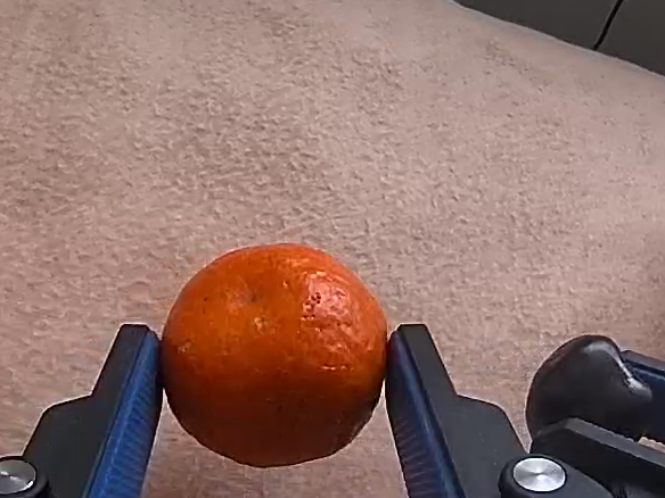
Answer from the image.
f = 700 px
width of the tangerine in scene ... 1.5 inches
closest between the towel and the tangerine ... The tangerine
